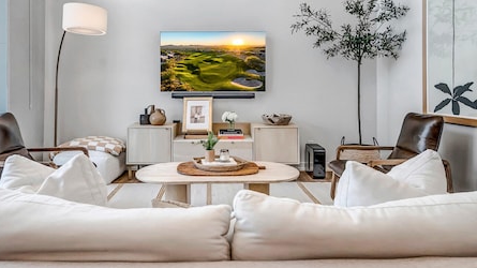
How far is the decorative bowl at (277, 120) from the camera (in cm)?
433.6
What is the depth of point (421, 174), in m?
1.293
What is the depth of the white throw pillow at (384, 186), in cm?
114.1
